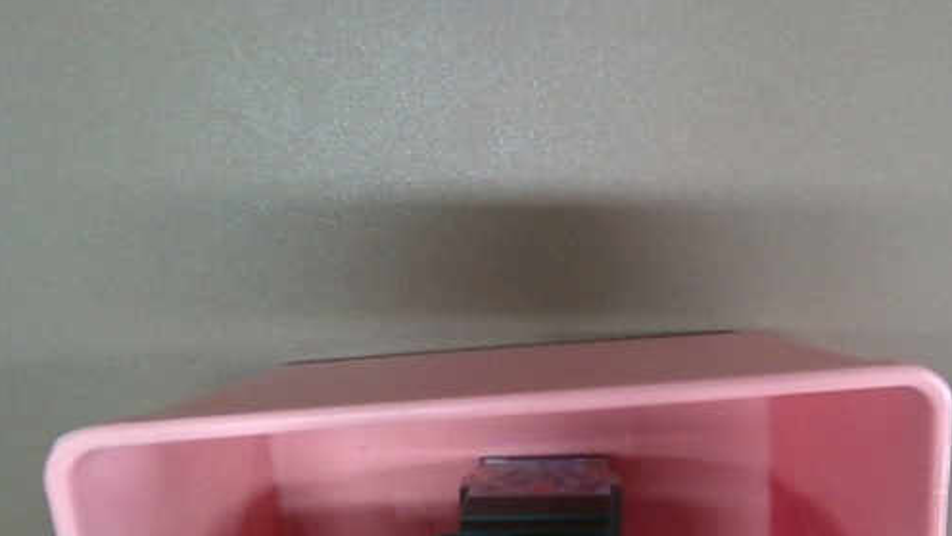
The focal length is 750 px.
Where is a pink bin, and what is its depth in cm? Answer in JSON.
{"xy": [237, 519], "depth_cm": 16.2}
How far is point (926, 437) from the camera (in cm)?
12.5
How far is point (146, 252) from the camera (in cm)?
17.1
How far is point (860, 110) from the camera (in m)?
0.181
